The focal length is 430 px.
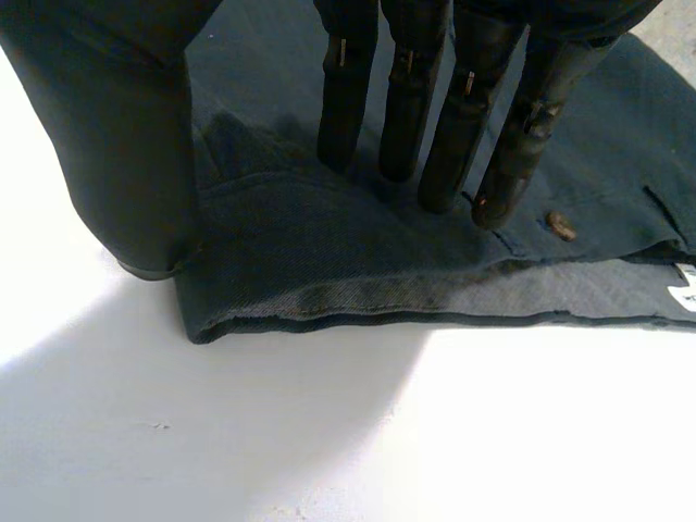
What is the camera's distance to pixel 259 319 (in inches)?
5.10

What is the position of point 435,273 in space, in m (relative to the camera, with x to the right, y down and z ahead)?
(0.035, 0.006, 0.165)

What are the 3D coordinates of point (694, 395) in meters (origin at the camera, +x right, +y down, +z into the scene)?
(0.161, 0.064, 0.195)

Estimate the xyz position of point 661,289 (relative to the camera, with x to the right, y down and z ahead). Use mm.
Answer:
(171, 17, 229)

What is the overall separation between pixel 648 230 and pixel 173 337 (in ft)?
0.81

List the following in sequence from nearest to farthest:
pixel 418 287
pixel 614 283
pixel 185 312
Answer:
1. pixel 185 312
2. pixel 418 287
3. pixel 614 283

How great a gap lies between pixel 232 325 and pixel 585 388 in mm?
143

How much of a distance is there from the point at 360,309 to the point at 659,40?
2.065ft

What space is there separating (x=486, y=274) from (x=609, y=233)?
0.10 meters

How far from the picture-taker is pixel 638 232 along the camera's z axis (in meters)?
0.23

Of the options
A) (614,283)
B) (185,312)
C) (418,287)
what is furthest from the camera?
(614,283)

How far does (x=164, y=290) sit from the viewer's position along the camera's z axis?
12.8cm

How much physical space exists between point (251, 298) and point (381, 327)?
4.7 centimetres

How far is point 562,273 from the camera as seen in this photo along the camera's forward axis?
0.672 ft

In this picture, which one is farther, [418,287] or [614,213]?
[614,213]

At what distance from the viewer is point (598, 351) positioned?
0.18 metres

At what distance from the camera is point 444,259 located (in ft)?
0.56

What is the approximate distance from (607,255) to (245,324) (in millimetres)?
195

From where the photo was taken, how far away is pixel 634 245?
23.0 cm

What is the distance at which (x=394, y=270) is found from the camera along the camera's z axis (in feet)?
0.51

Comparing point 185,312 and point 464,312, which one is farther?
point 464,312

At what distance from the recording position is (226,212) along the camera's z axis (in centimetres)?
14.3
